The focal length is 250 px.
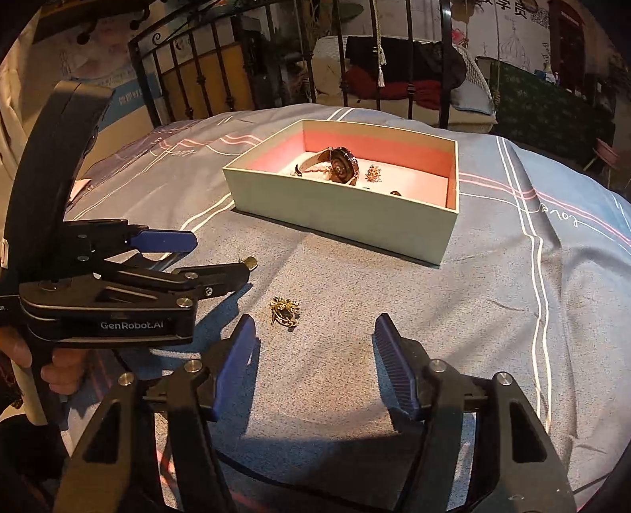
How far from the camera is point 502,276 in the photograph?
140 mm

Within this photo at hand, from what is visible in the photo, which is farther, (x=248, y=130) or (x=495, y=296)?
(x=248, y=130)

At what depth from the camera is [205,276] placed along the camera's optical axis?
0.122 meters

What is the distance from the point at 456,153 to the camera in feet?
0.616

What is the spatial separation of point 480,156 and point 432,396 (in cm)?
35.2

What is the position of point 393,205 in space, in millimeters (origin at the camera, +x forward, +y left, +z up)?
(150, -50, 33)

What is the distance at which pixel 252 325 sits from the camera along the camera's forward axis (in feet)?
0.350

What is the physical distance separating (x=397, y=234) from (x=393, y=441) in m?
0.129

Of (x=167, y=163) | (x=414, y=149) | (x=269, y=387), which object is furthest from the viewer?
(x=167, y=163)

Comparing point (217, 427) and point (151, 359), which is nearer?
point (217, 427)

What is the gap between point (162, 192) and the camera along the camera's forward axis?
0.280 m

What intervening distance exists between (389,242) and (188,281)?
0.134 metres

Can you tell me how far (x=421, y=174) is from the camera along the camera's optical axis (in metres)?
0.254

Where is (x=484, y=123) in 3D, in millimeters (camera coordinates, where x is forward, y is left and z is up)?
(920, -890, 697)

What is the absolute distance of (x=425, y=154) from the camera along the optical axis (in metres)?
0.242

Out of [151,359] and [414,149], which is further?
[414,149]

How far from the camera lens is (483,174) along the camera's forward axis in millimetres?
245

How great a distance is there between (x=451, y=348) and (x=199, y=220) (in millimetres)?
234

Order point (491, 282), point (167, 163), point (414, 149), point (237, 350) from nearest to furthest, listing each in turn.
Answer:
point (237, 350) < point (491, 282) < point (414, 149) < point (167, 163)

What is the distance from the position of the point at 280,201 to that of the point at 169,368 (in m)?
0.150

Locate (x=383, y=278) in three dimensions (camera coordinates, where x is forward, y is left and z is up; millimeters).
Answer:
(159, -45, -14)

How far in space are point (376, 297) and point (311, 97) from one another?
0.818 meters

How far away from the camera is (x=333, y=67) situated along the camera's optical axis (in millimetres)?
1113
